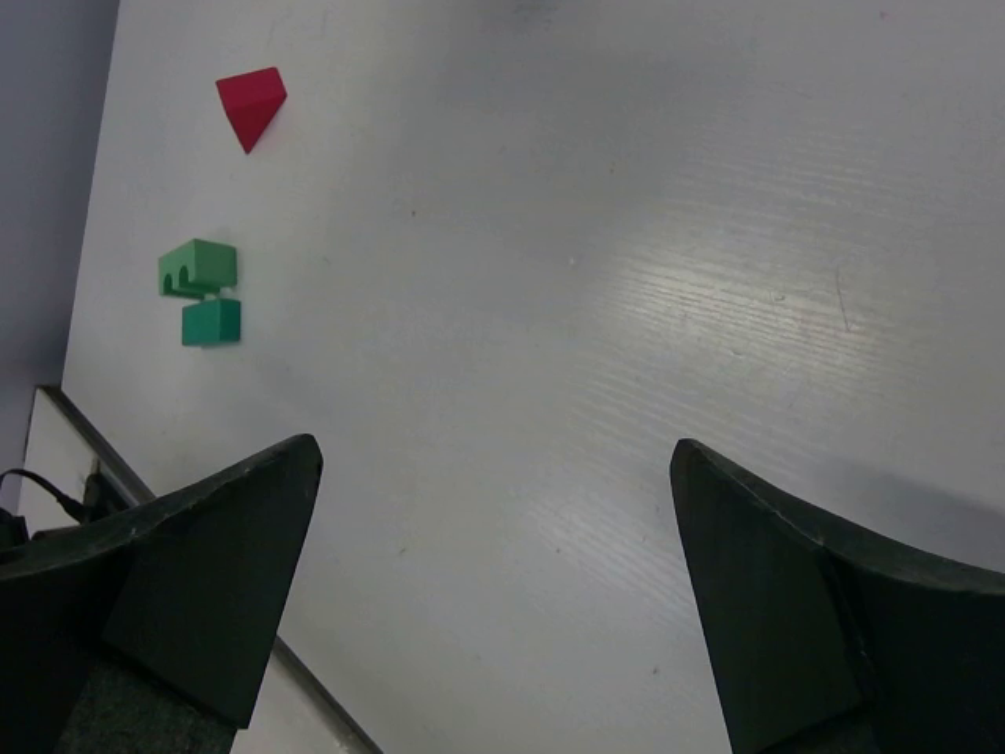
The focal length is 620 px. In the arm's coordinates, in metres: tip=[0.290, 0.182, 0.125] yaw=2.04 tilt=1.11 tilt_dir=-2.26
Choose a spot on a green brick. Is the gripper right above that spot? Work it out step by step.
Green brick: at (211, 322)
Spot straight below the gripper: (681, 444)
Gap right in the picture ≈ -0.337 m
Gap up in the picture ≈ 0.078 m
Picture right, in the arm's axes = (cos(yaw), sin(yaw)) = (cos(2.04), sin(2.04)) = (-0.452, 0.892)
Picture up, in the arm's axes = (-sin(yaw), cos(yaw)) = (-0.892, -0.452)
Move = gap right × picture right + gap up × picture up = -0.337 × (-0.452, 0.892) + 0.078 × (-0.892, -0.452) = (0.083, -0.336) m
Goal = tip + move = (0.290, 0.182) + (0.083, -0.336) = (0.373, -0.154) m
Length of the move = √(0.083² + (-0.336)²) = 0.346 m
Lined up (within 0.02 m)? 0.346 ≥ 0.02, so no
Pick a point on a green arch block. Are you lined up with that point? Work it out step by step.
Green arch block: at (198, 267)
Spot straight below the gripper: (681, 444)
Gap right in the picture ≈ -0.332 m
Gap up in the picture ≈ 0.113 m
Picture right, in the arm's axes = (cos(yaw), sin(yaw)) = (cos(2.04), sin(2.04)) = (-0.452, 0.892)
Picture up, in the arm's axes = (-sin(yaw), cos(yaw)) = (-0.892, -0.452)
Move = gap right × picture right + gap up × picture up = -0.332 × (-0.452, 0.892) + 0.113 × (-0.892, -0.452) = (0.049, -0.347) m
Goal = tip + move = (0.290, 0.182) + (0.049, -0.347) = (0.339, -0.165) m
Length of the move = √(0.049² + (-0.347)²) = 0.350 m
Lined up (within 0.02 m)? 0.350 ≥ 0.02, so no
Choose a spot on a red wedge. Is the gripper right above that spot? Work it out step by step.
Red wedge: at (252, 106)
Spot straight below the gripper: (681, 444)
Gap right in the picture ≈ -0.282 m
Gap up in the picture ≈ 0.217 m
Picture right, in the arm's axes = (cos(yaw), sin(yaw)) = (cos(2.04), sin(2.04)) = (-0.452, 0.892)
Picture up, in the arm's axes = (-sin(yaw), cos(yaw)) = (-0.892, -0.452)
Move = gap right × picture right + gap up × picture up = -0.282 × (-0.452, 0.892) + 0.217 × (-0.892, -0.452) = (-0.066, -0.350) m
Goal = tip + move = (0.290, 0.182) + (-0.066, -0.350) = (0.224, -0.168) m
Length of the move = √((-0.066)² + (-0.350)²) = 0.356 m
Lined up (within 0.02 m)? 0.356 ≥ 0.02, so no
